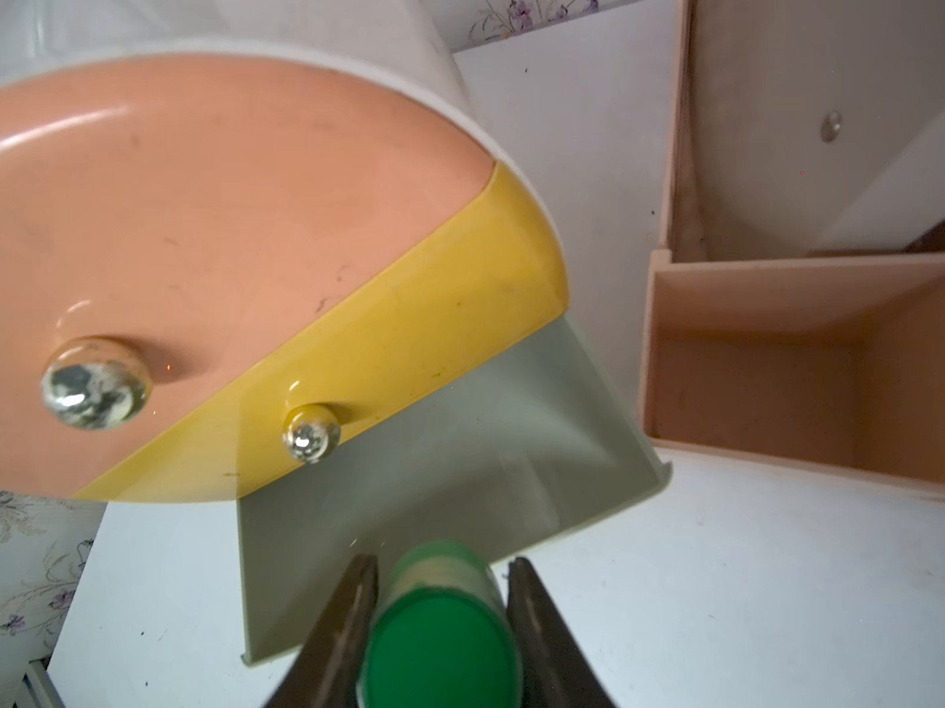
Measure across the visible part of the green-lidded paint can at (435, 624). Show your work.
Physical size ≈ 2.5 cm
Edge pixels: (372, 624), (510, 624)
Size in the image = 510 - 372 = 138 px
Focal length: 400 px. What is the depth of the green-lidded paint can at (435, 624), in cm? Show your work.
Distance = focal length * physical size / size in the image = 400 * 2.5 / 138 = 7.2 cm
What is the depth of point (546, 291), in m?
0.14
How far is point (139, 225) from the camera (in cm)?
7.8
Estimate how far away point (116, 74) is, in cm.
6.5
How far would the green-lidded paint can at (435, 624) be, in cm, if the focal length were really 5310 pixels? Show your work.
Distance = focal length * physical size / size in the image = 5310 * 2.5 / 138 = 96.2 cm
